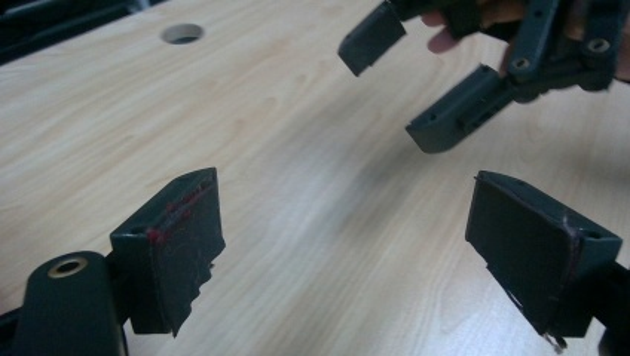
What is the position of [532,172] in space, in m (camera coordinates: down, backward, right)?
(-0.005, -0.271, 0.184)

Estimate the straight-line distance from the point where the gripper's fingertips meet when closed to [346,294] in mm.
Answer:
111

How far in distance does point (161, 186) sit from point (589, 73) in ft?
0.85

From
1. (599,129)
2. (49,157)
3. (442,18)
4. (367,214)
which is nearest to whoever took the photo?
(442,18)

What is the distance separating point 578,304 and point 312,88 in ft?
0.97

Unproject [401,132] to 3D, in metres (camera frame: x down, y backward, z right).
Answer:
(-0.042, -0.296, 0.080)

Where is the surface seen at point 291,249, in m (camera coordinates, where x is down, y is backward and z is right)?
(0.049, -0.220, -0.016)

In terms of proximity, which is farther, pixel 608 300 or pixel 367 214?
pixel 367 214

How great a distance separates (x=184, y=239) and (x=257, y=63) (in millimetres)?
318

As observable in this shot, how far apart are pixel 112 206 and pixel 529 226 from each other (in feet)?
0.84

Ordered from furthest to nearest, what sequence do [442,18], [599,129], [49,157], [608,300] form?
[599,129]
[49,157]
[442,18]
[608,300]

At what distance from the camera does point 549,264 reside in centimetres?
6.9

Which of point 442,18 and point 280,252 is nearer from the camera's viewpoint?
point 442,18

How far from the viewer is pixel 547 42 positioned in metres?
0.13

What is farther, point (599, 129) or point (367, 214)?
point (599, 129)

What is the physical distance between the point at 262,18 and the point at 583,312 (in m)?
0.44

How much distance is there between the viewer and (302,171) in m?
0.26

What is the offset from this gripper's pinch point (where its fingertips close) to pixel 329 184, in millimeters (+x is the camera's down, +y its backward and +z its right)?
(-2, -142, 1)

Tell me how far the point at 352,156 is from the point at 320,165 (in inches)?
1.18

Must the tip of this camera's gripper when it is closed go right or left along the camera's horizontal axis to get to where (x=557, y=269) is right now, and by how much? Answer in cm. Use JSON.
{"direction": "right", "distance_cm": 4.1}

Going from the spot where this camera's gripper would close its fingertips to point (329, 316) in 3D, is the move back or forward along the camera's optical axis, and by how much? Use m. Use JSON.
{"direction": "forward", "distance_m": 0.081}

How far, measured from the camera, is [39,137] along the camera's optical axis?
10.84 inches

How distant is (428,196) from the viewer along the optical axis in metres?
0.25

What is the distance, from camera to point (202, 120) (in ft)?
0.97

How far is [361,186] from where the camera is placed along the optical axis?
256 mm

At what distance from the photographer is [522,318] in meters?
0.20

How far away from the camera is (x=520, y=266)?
7.7 centimetres
